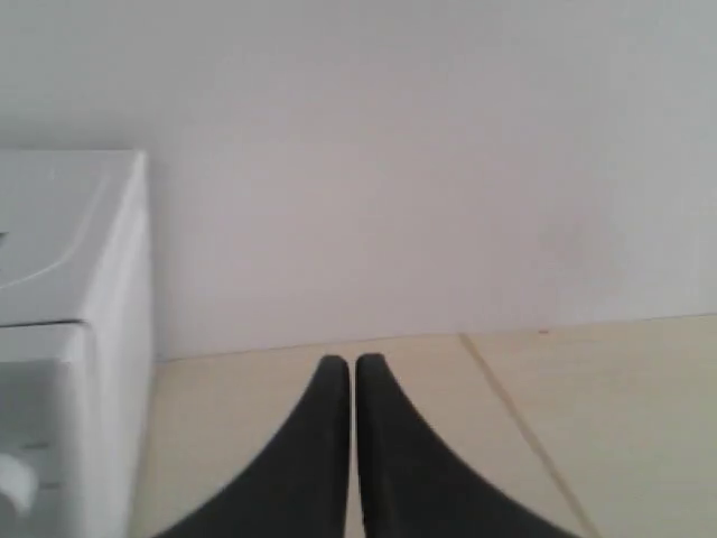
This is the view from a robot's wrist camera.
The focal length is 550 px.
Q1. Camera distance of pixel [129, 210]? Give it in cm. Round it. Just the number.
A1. 43

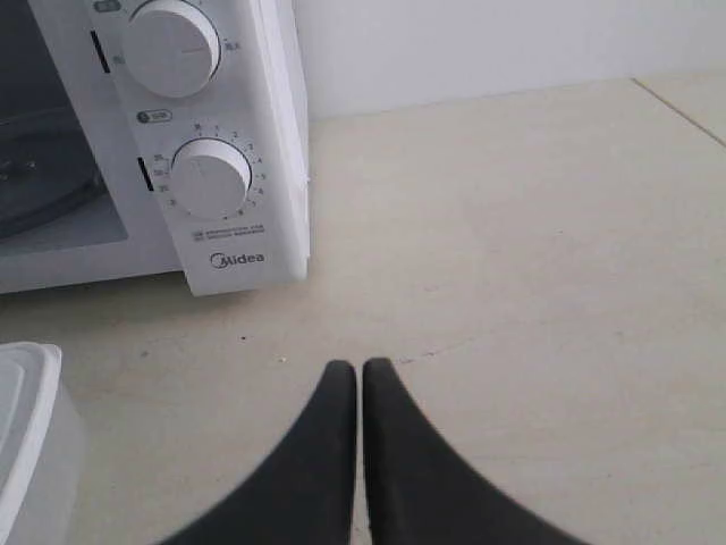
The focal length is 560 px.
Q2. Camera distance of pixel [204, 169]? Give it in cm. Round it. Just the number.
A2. 32

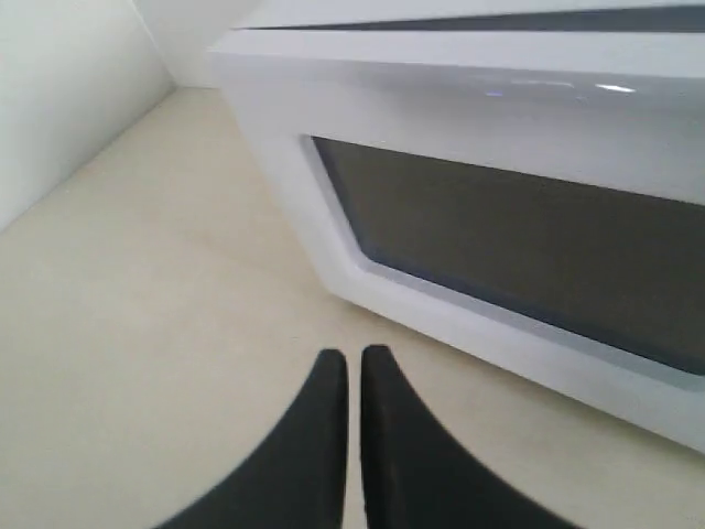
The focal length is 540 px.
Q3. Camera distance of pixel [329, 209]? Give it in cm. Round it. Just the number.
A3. 39

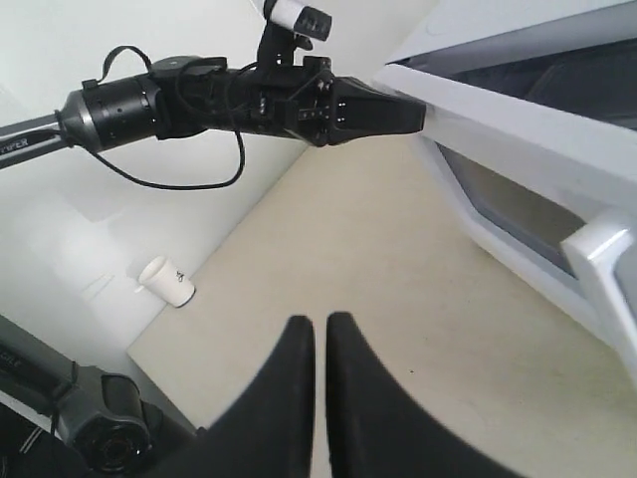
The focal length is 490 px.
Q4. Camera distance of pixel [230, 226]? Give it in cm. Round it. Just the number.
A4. 110

